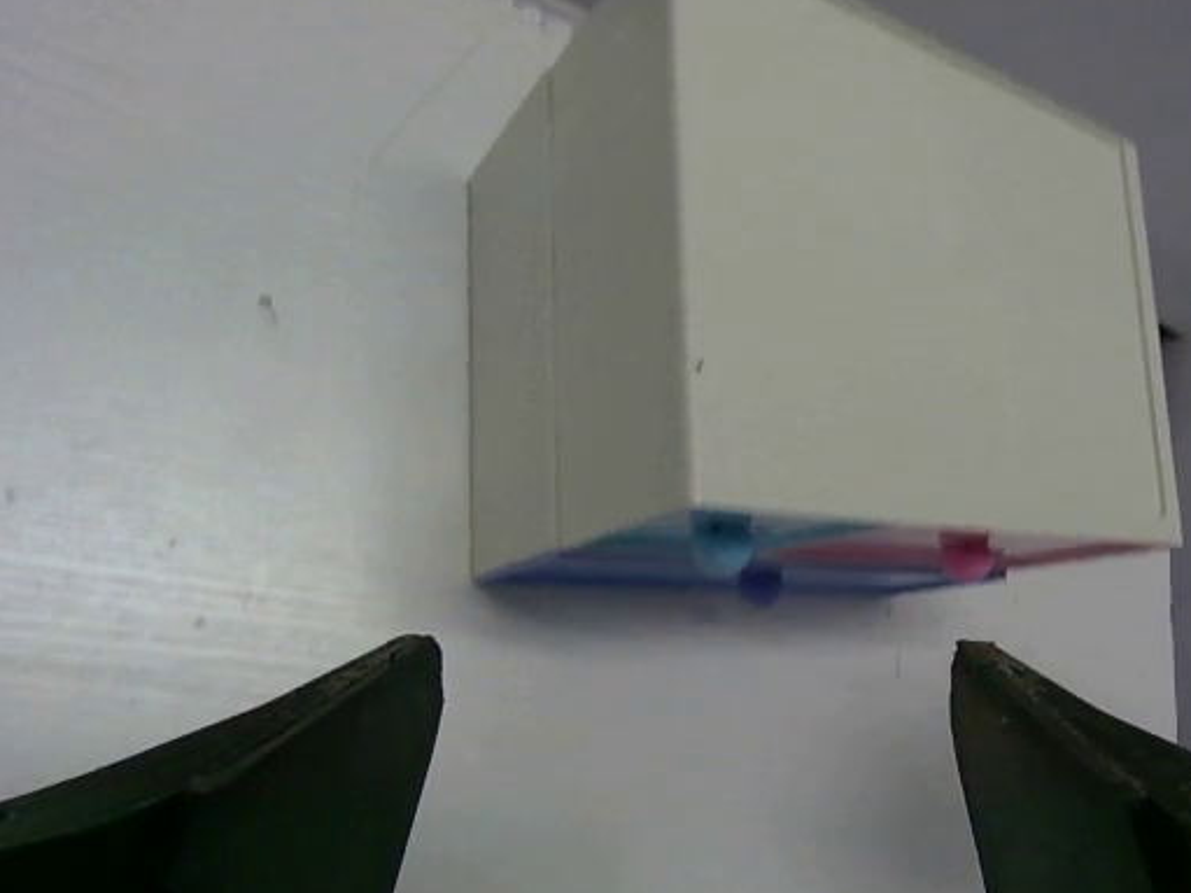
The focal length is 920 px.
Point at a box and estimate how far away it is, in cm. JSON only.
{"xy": [858, 292], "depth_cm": 27.4}
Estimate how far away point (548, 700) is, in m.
0.368
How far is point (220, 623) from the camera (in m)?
0.305
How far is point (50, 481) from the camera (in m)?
0.284
